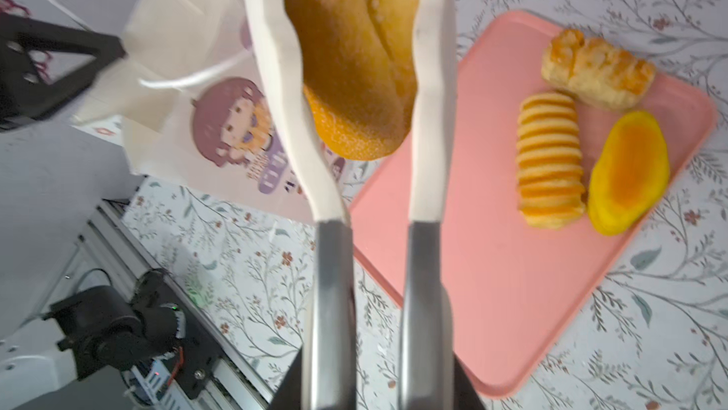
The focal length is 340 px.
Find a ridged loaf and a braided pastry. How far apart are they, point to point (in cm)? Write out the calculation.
Ridged loaf: at (550, 159), depth ≈ 35.6 cm
Braided pastry: at (598, 70), depth ≈ 36.2 cm
Gap in the image plane ≈ 10.6 cm
Depth gap = 36.2 - 35.6 = 0.6 cm
Distance = sqrt(gap in the image plane^2 + depth gap^2) = sqrt(10.6^2 + 0.6^2) = 10.6 cm
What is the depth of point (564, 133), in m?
0.363
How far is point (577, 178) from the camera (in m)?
0.350
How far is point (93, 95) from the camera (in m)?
0.268
